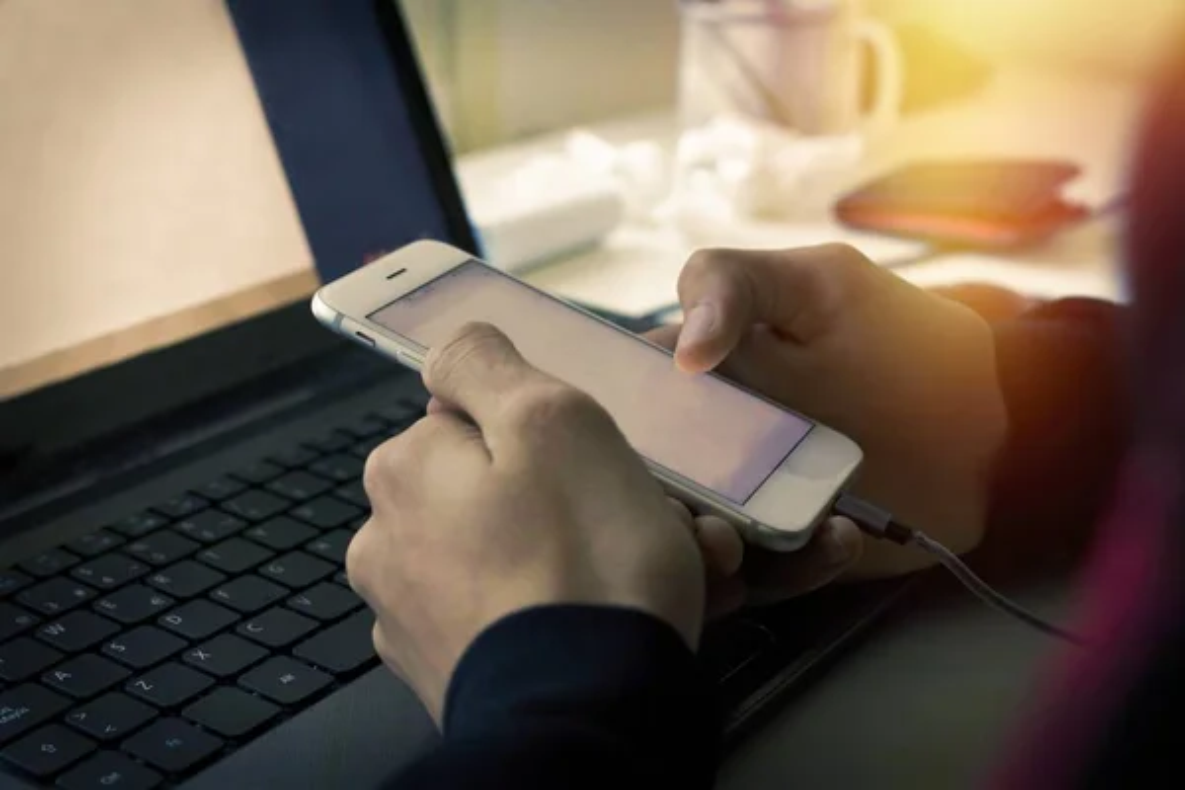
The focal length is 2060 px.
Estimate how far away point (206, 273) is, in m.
0.609
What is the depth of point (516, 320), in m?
0.488
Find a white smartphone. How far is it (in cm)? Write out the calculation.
Position in the image: (621, 376)
Endpoints: (360, 269), (838, 494)
Size in pixels = √((838 - 360)² + (494 - 269)²) = 528 px
True size ≈ 12.2 cm
Distance = focal length · true size / size in pixels = 2060 · 12.2 / 528 = 47.6 cm
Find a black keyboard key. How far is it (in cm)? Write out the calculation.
Position in the image: (172, 745)
Endpoints: (123, 745), (220, 747)
Size in pixels = √((220 - 123)² + (747 - 745)²) = 97 px
True size ≈ 2.0 cm
Distance = focal length · true size / size in pixels = 2060 · 2.0 / 97 = 42.5 cm
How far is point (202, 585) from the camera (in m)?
0.480
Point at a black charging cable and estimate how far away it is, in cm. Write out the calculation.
Position in the image: (947, 557)
Endpoints: (840, 498), (1083, 644)
Size in pixels = √((1083 - 840)² + (644 - 498)²) = 283 px
True size ≈ 6.3 cm
Distance = focal length · true size / size in pixels = 2060 · 6.3 / 283 = 45.9 cm
